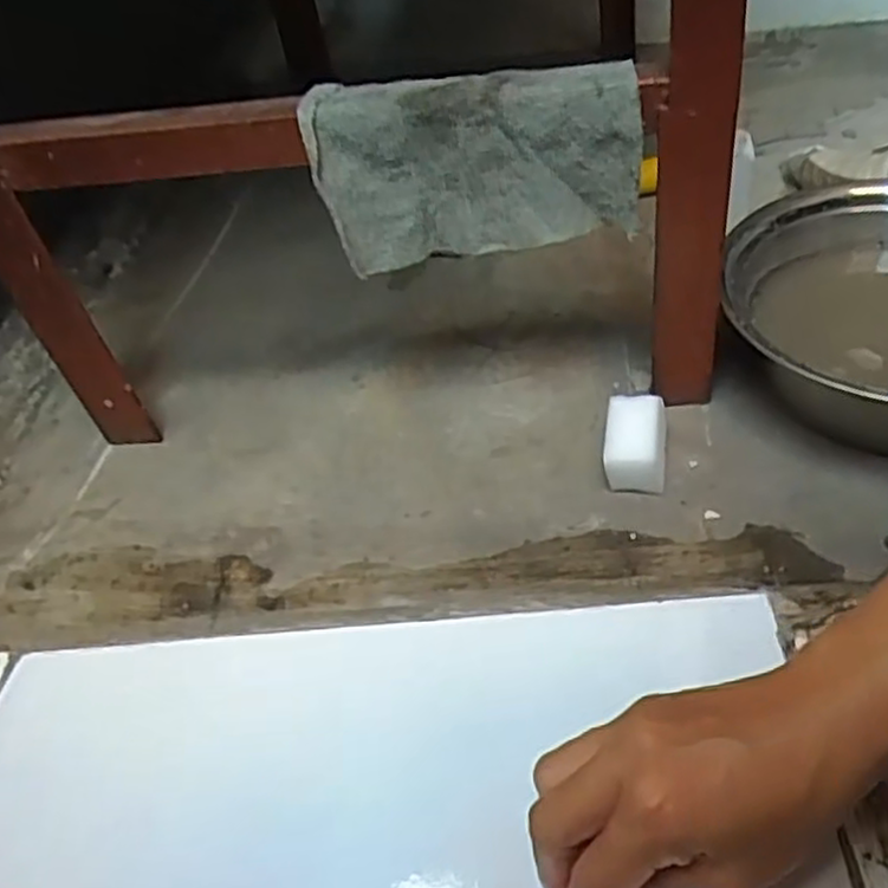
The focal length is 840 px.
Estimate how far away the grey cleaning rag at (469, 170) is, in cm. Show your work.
Edges: (311, 178), (643, 142)
True span ≈ 17.6 cm
Span in pixels = sqrt((643 - 311)^2 + (178 - 142)^2) = 334 px
Depth = focal length * true span / span in pixels = 840 * 17.6 / 334 = 44.3 cm
